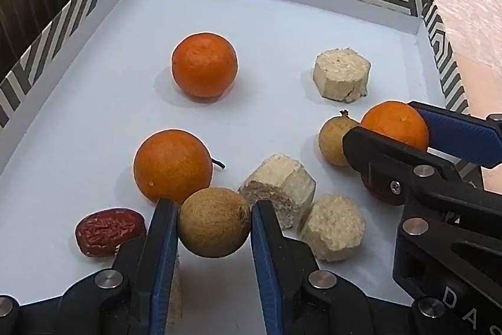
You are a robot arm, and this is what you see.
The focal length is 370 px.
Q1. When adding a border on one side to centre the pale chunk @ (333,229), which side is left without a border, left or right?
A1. left

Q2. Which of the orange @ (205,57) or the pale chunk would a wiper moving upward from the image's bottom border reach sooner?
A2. the pale chunk

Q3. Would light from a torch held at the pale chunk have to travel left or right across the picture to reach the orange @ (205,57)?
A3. left

